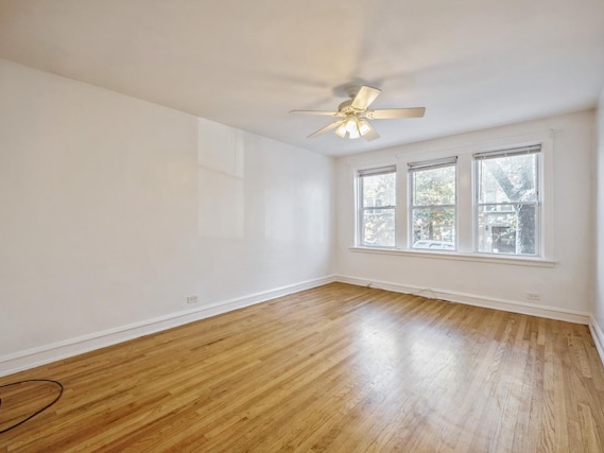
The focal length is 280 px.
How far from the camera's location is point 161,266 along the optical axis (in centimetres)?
314

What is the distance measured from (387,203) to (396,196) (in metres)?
0.24

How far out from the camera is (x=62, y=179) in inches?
96.5

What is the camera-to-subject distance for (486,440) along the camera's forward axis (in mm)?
1639

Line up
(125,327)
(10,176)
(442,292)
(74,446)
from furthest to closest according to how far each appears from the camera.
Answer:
(442,292) → (125,327) → (10,176) → (74,446)

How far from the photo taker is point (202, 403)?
1904 mm

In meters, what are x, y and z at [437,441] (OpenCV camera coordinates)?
(0.76, 1.22, 1.62)

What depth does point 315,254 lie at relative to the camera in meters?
5.30

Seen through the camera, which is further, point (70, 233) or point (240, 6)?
point (70, 233)

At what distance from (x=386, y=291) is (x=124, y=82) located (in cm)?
467

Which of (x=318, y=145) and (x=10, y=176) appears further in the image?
(x=318, y=145)

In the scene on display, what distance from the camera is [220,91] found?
9.19 ft

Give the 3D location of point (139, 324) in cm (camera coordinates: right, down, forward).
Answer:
(-175, 105, 295)

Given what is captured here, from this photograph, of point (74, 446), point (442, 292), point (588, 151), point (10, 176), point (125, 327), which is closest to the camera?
point (74, 446)

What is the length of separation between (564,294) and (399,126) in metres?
2.91

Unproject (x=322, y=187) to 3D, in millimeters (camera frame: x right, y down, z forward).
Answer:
(377, -762, 5448)

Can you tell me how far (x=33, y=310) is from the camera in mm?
2313

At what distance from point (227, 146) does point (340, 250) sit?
10.1 feet

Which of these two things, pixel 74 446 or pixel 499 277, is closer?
pixel 74 446

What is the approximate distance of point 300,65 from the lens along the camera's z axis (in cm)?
234

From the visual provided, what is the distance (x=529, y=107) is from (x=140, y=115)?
4371 mm

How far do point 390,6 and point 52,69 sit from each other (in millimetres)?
2738

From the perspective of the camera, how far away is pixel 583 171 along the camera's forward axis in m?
3.46
